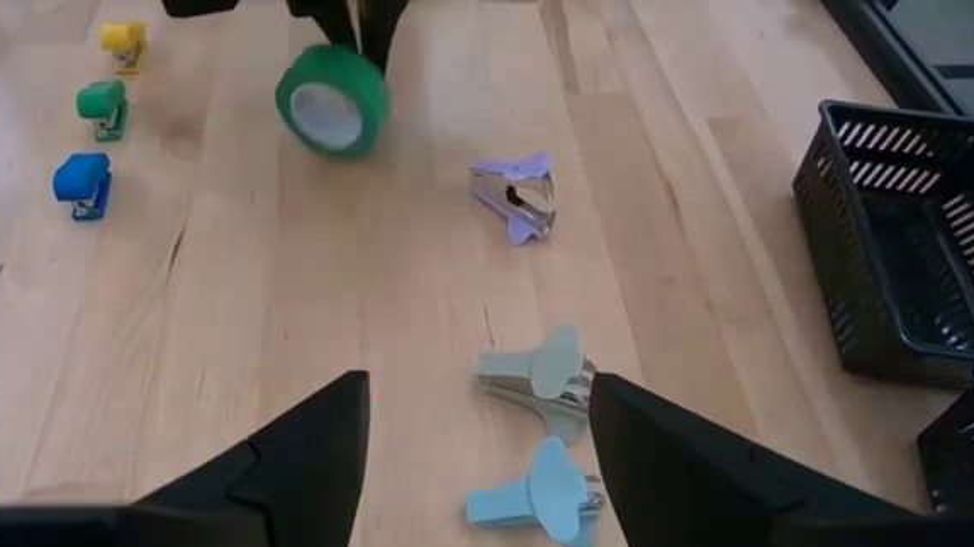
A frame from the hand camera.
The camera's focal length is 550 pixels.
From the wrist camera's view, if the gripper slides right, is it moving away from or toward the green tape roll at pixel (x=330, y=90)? away from
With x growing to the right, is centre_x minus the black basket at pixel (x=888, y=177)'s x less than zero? yes
